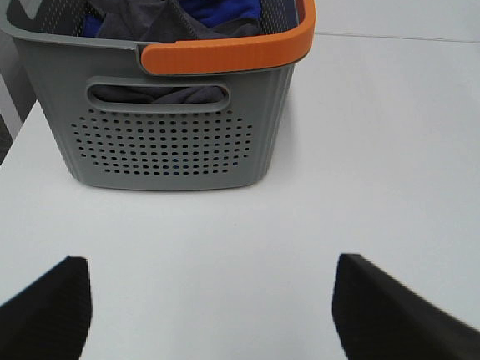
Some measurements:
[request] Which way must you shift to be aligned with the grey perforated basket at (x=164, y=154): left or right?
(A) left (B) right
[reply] A
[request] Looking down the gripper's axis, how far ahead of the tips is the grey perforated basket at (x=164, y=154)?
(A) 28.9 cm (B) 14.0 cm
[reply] A
